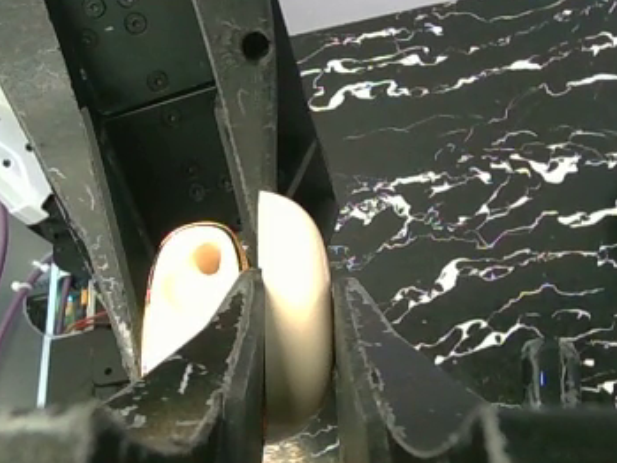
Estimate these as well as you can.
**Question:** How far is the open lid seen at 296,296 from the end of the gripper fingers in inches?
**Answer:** ~0.6 in

